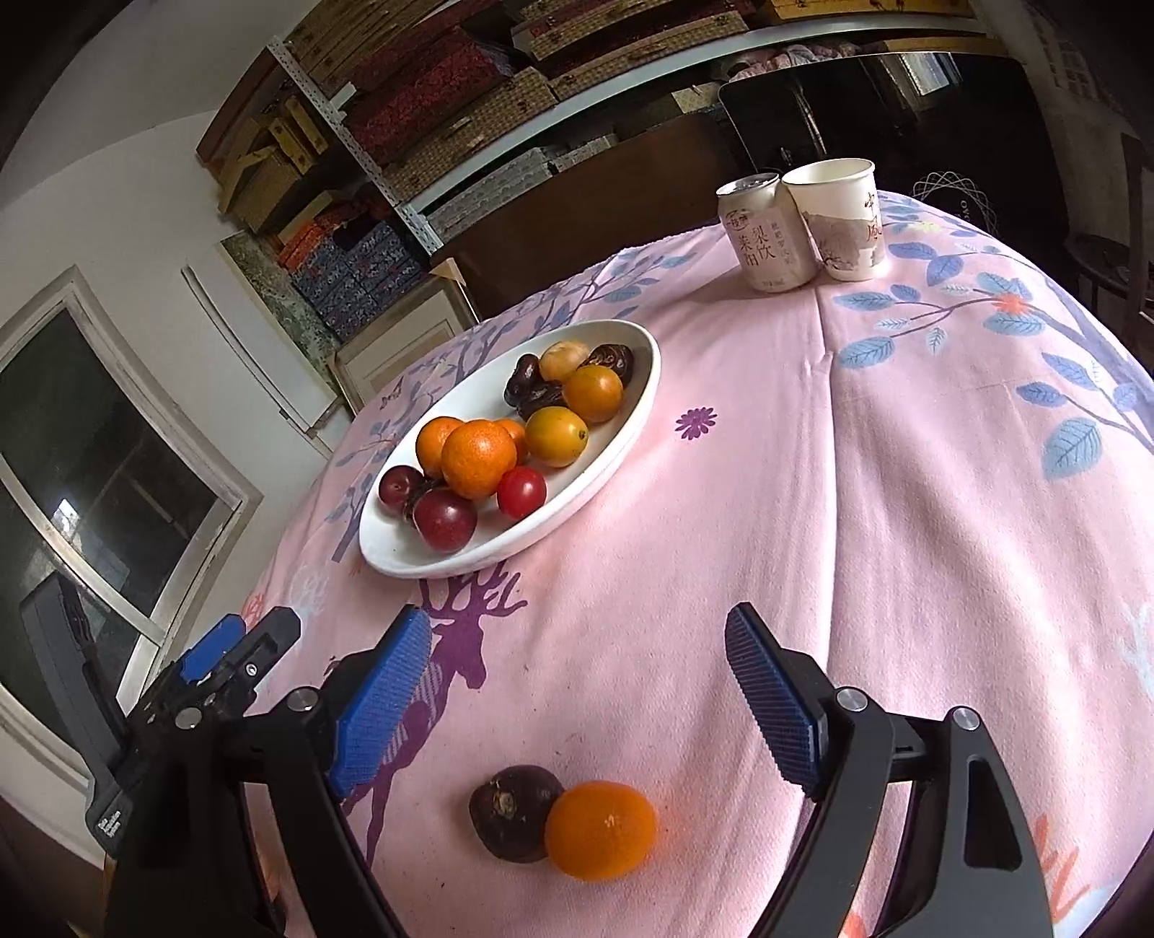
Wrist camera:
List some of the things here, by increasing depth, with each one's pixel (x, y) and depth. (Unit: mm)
orange fruit: [596, 830]; 104 mm
dark purple fruit: [509, 812]; 131 mm
white paper cup: [837, 200]; 210 mm
orange fruit: [475, 456]; 241 mm
red cherry tomato: [522, 491]; 244 mm
dark purple fruit: [446, 521]; 251 mm
orange fruit: [556, 436]; 255 mm
beverage can: [766, 230]; 263 mm
orange fruit: [594, 392]; 268 mm
orange fruit: [431, 438]; 287 mm
dark purple fruit: [619, 358]; 299 mm
white oval plate: [389, 545]; 301 mm
dark purple fruit: [396, 485]; 316 mm
dark purple fruit: [542, 395]; 317 mm
yellow fruit: [562, 358]; 323 mm
dark purple fruit: [526, 374]; 341 mm

